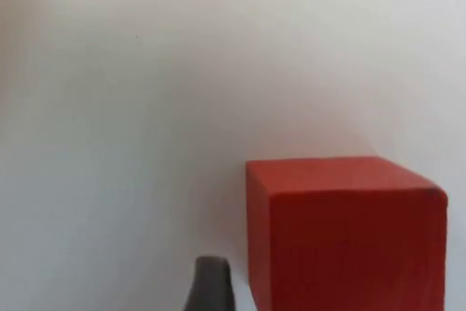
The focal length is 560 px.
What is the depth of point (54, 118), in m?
0.198
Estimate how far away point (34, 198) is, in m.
0.202
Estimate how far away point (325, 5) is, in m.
0.191
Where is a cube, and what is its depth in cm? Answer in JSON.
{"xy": [347, 251], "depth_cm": 15.0}
